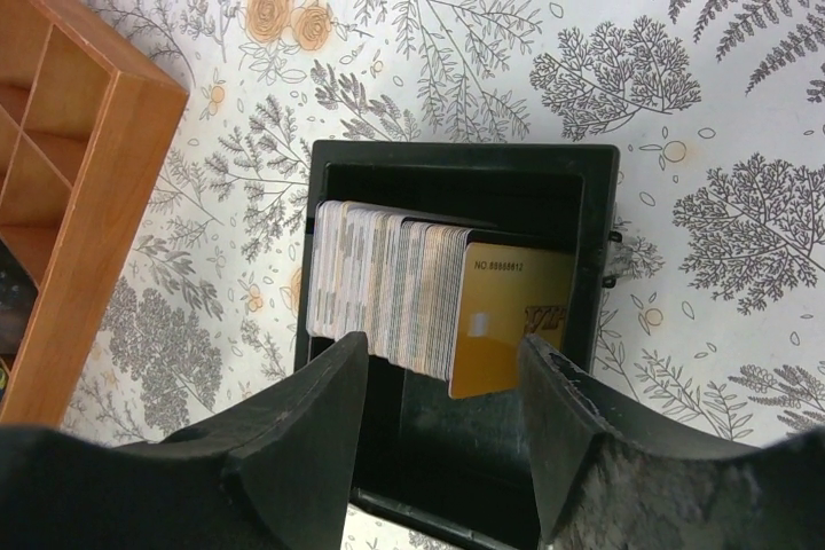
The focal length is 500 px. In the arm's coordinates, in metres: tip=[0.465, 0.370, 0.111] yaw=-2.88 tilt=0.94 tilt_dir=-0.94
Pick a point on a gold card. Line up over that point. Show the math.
Gold card: at (516, 287)
Spot straight below the gripper: (471, 333)
Offset right in the image: about 0.010 m
Offset up in the image: about 0.016 m
Image right, in the arm's axes = (cos(yaw), sin(yaw)) = (cos(-2.88), sin(-2.88)) = (-0.966, -0.259)
Image up, in the arm's axes = (-sin(yaw), cos(yaw)) = (0.259, -0.966)
Move = offset right * image right + offset up * image up = 0.010 * (-0.966, -0.259) + 0.016 * (0.259, -0.966) = (-0.006, -0.018) m
Target = tip + move = (0.465, 0.370) + (-0.006, -0.018) = (0.459, 0.352) m
Length of the move = sqrt((-0.006)^2 + (-0.018)^2) = 0.019 m
Lined up already (within 0.02 m)? 0.019 < 0.02, so yes
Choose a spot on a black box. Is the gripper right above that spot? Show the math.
Black box: at (441, 478)
Spot straight below the gripper: (471, 333)
Offset right in the image: about -0.047 m
Offset up in the image: about -0.085 m
Image right, in the arm's axes = (cos(yaw), sin(yaw)) = (cos(-2.88), sin(-2.88)) = (-0.966, -0.259)
Image up, in the arm's axes = (-sin(yaw), cos(yaw)) = (0.259, -0.966)
Move = offset right * image right + offset up * image up = -0.047 * (-0.966, -0.259) + (-0.085) * (0.259, -0.966) = (0.023, 0.094) m
Target = tip + move = (0.465, 0.370) + (0.023, 0.094) = (0.488, 0.464) m
Length of the move = sqrt(0.023^2 + 0.094^2) = 0.097 m
Lined up (within 0.02 m)? 0.097 >= 0.02, so no
